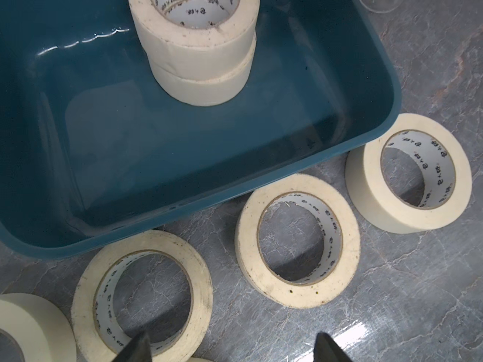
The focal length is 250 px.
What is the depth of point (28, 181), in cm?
21.6
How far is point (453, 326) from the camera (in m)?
0.254
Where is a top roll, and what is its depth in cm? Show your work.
Location: (197, 54)
Edge pixels: (137, 33), (253, 33)
Size in the image = 253 − 137 = 116 px
Physical size ≈ 10.3 cm
Depth = focal length × physical size / size in the image = 250 × 10.3 / 116 = 22.2 cm
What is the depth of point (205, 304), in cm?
20.5
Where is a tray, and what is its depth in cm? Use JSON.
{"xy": [99, 158], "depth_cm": 25.5}
